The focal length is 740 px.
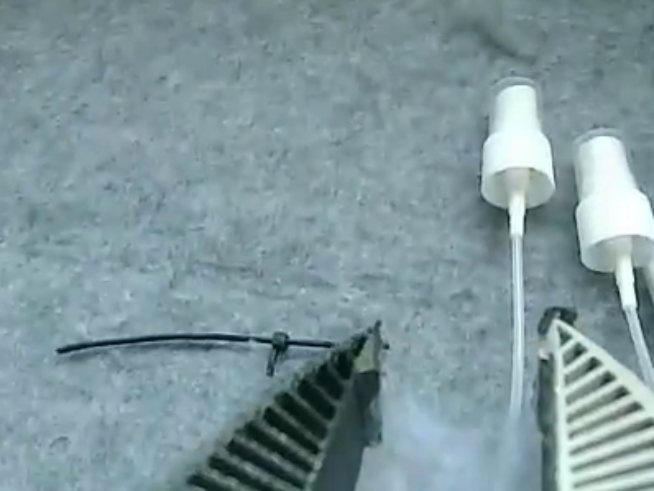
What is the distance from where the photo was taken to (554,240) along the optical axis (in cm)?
22.6

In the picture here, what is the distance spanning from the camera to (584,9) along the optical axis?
266 millimetres

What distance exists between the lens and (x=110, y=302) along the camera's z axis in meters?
0.255

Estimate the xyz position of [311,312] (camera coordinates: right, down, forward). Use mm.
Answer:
(-5, 21, 235)

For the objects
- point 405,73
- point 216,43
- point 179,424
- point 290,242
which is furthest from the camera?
point 216,43

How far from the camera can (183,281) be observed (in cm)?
25.2

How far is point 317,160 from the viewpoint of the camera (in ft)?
0.860

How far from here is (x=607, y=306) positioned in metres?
0.212

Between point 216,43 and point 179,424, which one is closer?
point 179,424

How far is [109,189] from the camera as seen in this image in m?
0.278

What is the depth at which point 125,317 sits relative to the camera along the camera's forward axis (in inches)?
9.87

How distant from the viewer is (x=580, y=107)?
246 mm

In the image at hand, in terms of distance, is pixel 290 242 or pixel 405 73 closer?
pixel 290 242

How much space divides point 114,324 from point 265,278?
51mm

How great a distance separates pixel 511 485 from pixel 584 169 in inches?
3.72

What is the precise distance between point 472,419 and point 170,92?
0.172 metres

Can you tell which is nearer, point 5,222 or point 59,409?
point 59,409

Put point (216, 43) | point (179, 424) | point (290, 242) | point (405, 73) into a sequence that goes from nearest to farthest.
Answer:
1. point (179, 424)
2. point (290, 242)
3. point (405, 73)
4. point (216, 43)

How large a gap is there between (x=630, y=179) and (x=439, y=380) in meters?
0.082

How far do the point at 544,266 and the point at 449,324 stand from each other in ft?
0.113

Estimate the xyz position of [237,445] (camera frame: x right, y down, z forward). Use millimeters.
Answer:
(-12, 27, 103)

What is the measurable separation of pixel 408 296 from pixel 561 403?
124 millimetres

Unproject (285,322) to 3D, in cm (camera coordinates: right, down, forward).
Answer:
(-1.3, 2.4, 23.6)
